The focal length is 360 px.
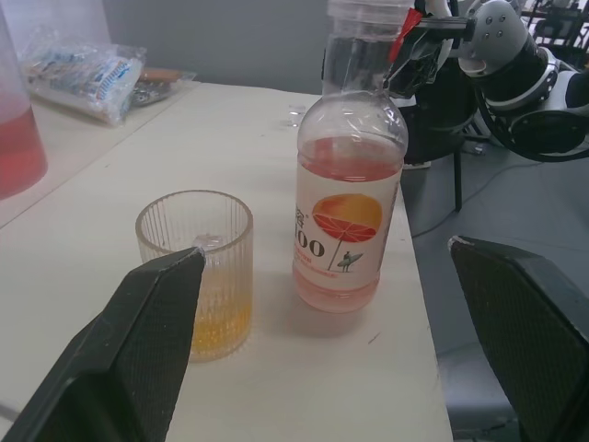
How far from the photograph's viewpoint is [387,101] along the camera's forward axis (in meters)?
0.206

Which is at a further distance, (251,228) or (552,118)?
(552,118)

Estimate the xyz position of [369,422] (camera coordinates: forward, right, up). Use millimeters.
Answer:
(211, 44, -118)

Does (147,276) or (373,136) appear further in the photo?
(373,136)

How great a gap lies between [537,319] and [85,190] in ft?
1.471

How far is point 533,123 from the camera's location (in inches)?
12.66

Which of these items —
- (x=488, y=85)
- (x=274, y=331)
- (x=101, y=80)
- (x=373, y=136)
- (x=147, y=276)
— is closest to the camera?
(x=147, y=276)

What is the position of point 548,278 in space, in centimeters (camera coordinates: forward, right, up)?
(6.8, 4.9, -1.1)

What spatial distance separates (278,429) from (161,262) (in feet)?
0.547

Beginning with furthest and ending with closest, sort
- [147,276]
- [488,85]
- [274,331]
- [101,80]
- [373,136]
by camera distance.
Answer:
[101,80]
[488,85]
[274,331]
[373,136]
[147,276]

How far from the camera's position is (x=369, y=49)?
0.184 m

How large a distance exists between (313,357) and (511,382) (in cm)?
18.5

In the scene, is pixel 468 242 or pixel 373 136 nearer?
pixel 468 242

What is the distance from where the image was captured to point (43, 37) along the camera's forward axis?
60.6 cm

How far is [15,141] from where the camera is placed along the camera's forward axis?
1.244 ft

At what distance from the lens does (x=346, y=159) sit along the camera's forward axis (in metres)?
0.201

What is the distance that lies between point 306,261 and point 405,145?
0.096 metres

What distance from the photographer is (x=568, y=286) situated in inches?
2.59

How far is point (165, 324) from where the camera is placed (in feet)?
0.234

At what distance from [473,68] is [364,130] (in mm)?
188

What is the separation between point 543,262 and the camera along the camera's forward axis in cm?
7.2

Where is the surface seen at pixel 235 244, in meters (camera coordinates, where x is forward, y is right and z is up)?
(0.204, -0.033, -0.013)
